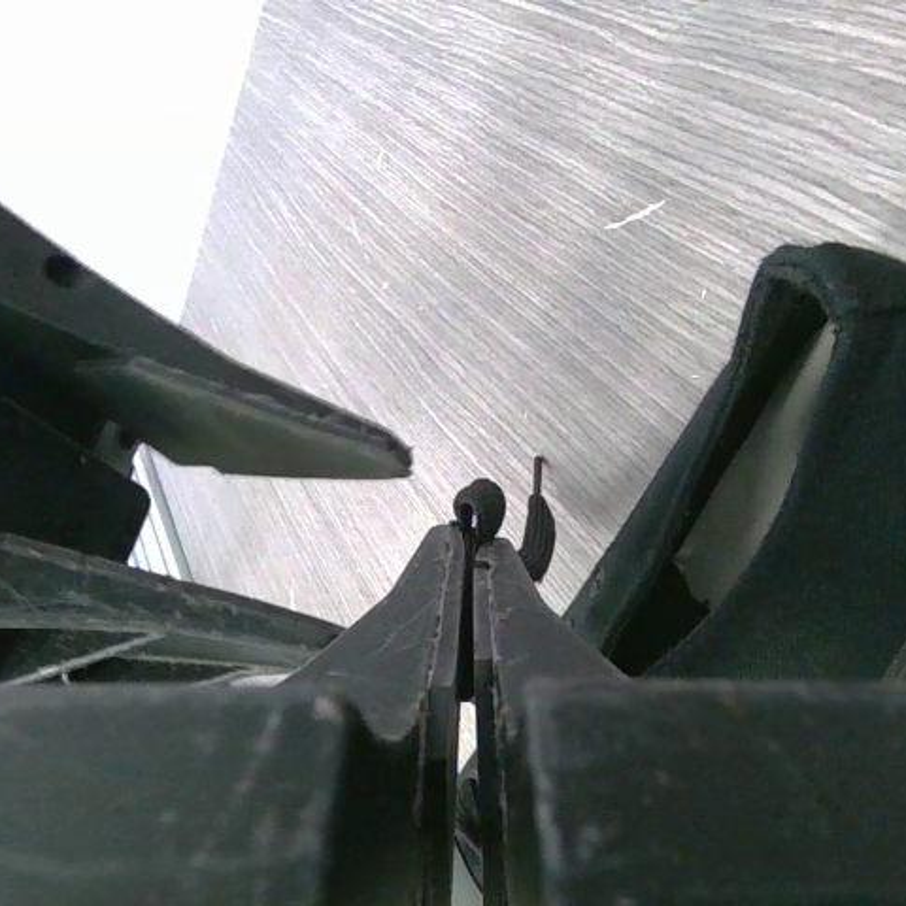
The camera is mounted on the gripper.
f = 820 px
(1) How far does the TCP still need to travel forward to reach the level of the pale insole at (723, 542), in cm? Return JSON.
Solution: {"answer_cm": 1.2}
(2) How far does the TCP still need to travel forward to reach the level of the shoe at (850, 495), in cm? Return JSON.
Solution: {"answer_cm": 0.6}
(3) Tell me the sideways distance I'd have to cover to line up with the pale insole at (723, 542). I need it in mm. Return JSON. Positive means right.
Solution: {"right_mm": 53}
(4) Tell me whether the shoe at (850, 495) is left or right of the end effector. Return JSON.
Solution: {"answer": "right"}
